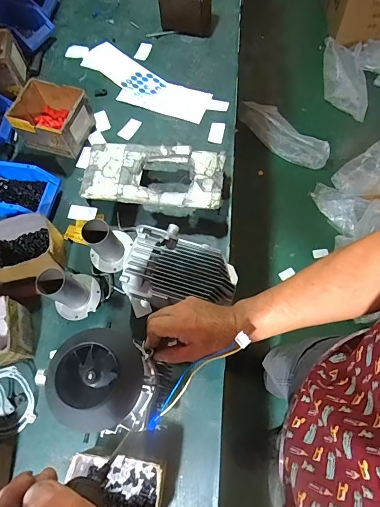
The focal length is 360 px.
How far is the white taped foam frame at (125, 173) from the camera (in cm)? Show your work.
Edge pixels: (84, 170), (224, 180)
Real size ≈ 32.1 cm
Apparent size = √((224 - 84)² + (180 - 170)²) = 140 px
Depth = focal length · real size / apparent size = 360 · 32.1 / 140 = 82.5 cm
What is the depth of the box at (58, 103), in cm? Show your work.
Edge pixels: (10, 106), (92, 128)
Real size ≈ 20.8 cm
Apparent size = √((92 - 10)² + (128 - 106)²) = 85 px
Depth = focal length · real size / apparent size = 360 · 20.8 / 85 = 88.1 cm
